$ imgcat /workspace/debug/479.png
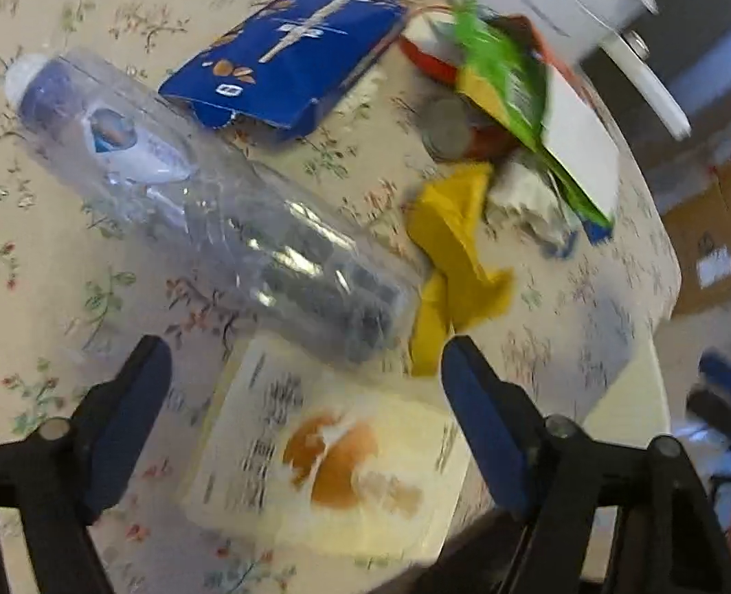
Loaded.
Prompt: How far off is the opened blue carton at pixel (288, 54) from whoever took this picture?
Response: Roughly 20.2 cm

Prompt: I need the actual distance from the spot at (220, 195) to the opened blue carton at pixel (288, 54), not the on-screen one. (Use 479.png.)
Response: Roughly 10.5 cm

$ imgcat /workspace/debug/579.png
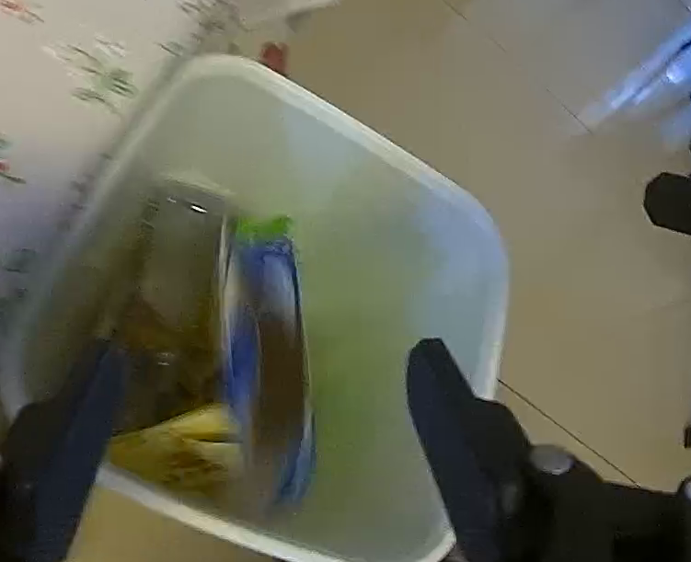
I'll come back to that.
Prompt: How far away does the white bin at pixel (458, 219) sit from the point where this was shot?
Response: Roughly 33.9 cm

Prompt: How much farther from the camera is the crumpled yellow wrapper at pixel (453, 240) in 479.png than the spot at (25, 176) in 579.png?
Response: 7.2 cm

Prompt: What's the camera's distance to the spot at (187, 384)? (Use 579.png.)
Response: Roughly 39.7 cm

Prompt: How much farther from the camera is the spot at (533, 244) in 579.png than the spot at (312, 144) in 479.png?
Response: 54.0 cm

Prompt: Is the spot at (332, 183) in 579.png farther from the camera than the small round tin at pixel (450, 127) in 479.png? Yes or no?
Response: Yes

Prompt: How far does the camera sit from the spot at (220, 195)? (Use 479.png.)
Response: Roughly 15.7 cm

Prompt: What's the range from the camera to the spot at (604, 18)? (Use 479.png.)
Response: Roughly 31.6 cm

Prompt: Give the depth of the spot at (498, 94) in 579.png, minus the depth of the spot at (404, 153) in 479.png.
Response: 60.4 cm

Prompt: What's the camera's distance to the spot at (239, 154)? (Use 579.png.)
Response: Roughly 33.5 cm

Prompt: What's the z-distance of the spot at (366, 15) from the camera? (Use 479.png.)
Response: Roughly 23.7 cm

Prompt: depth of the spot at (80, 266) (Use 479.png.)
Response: Roughly 16.8 cm

